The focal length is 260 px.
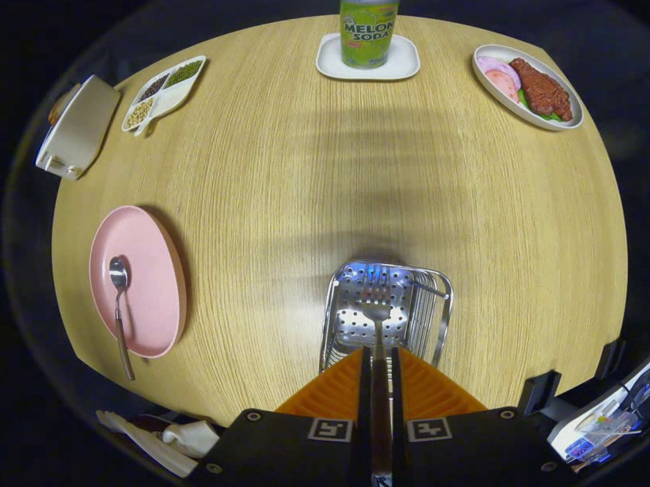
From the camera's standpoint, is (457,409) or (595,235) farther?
(595,235)

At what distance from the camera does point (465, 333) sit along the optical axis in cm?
24.0

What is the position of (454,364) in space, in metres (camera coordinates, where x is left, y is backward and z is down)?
(-0.140, -0.239, 0.161)

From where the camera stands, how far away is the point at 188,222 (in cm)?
27.8

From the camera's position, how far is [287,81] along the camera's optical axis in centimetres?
27.8

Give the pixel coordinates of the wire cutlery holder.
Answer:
(387, 312)

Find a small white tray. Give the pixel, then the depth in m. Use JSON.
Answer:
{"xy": [405, 66], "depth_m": 0.256}

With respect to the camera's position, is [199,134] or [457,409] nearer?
[457,409]

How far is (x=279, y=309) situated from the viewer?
0.262m

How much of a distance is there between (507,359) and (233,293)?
0.337 m

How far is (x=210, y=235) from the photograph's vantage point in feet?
0.900

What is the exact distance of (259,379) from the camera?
26.1cm

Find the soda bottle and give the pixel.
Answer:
[369,16]

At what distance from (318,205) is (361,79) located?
7.74 inches

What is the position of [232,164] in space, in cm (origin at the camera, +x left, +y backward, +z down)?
(11.2, -27.7, -10.4)

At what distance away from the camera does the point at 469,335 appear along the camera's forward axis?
239mm

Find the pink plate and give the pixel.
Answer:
(138,280)

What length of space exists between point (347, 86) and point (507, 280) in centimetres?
33.3

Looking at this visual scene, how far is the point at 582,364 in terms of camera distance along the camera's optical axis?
0.208m

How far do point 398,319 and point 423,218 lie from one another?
12.2 centimetres
